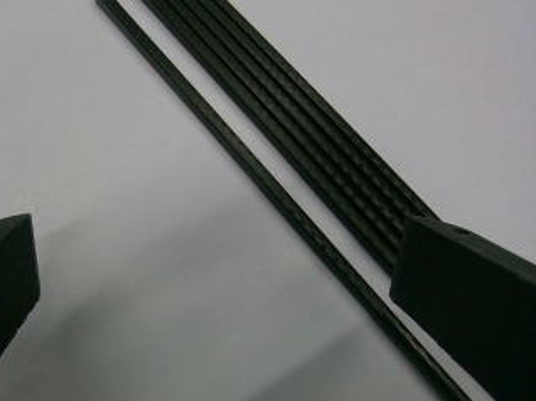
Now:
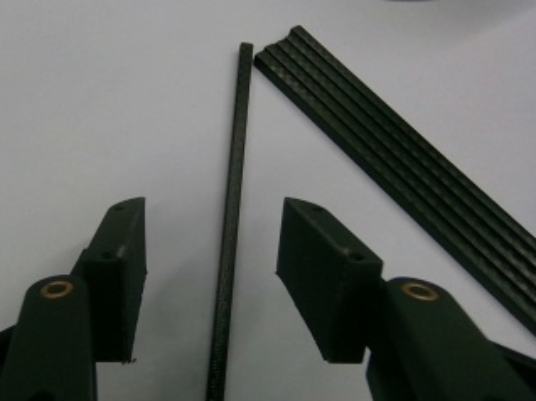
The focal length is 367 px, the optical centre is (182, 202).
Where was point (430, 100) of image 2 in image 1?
[301, 23]
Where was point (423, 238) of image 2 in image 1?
[258, 139]
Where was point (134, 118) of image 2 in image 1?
[7, 35]
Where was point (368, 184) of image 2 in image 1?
[216, 93]
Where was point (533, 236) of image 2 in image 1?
[362, 138]
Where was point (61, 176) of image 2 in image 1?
out of view
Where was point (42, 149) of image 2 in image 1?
out of view
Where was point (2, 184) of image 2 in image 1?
out of view
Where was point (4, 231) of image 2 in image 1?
out of view
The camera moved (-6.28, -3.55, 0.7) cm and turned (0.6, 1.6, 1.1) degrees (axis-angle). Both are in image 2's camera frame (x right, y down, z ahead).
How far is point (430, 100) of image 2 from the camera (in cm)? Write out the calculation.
Match in image 1: (301, 23)
Lens distortion: small
With the camera's turn undone = (301, 23) rotated by (-0.6, -1.6, -1.1) degrees = (286, 27)
Shift in x = 286 − 430 = -144 px
Pixels from centre = 286 − 182 = 104 px
Depth = (focal length × move right − pixels from centre × move ahead) ÷ shift = (367 × (-6.28) − 104 × 0.7) ÷ (-144) = (-2304.76 − 72.8) ÷ (-144) = -2377.56 ÷ (-144) = 16.5 cm
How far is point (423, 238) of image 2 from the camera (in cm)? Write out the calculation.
Match in image 1: (258, 139)
Lens distortion: small
With the camera's turn undone = (258, 139) rotated by (-0.6, -1.6, -1.1) degrees = (246, 142)
Shift in x = 246 − 423 = -177 px
Pixels from centre = 246 − 182 = 64 px
Depth = (focal length × move right − pixels from centre × move ahead) ÷ shift = (367 × (-6.28) − 64 × 0.7) ÷ (-177) = (-2304.76 − 44.8) ÷ (-177) = -2349.56 ÷ (-177) = 13.3 cm
